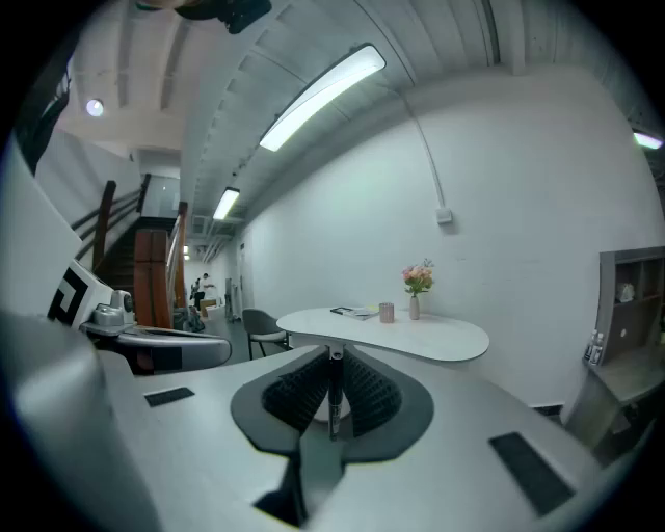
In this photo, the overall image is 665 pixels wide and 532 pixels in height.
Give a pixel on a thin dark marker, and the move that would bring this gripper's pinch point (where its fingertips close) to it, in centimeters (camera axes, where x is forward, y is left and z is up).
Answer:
[334,392], offset (-0.4, -0.6, -4.3)

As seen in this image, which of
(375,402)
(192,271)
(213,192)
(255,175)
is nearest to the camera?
(375,402)

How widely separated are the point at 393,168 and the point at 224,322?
4932mm

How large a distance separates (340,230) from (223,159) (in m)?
1.967

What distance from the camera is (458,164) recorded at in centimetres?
74.9

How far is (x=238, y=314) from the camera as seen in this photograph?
380.3 centimetres

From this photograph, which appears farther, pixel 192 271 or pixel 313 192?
pixel 192 271

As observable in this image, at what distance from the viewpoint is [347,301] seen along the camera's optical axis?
1369 millimetres

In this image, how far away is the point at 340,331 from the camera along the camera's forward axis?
2.529 feet

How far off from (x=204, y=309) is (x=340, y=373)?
6361mm

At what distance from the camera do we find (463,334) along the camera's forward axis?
54.1cm

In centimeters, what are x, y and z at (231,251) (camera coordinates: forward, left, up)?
(417.0, 309.9, 45.7)

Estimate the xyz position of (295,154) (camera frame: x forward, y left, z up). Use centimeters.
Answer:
(181.0, 53.4, 151.4)

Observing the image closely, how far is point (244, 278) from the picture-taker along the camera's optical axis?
3.318 metres

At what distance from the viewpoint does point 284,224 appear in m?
2.083

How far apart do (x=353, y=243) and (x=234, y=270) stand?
3.937 m

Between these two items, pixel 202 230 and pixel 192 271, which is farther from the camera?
pixel 192 271

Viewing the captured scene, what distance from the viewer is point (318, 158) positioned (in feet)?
5.290
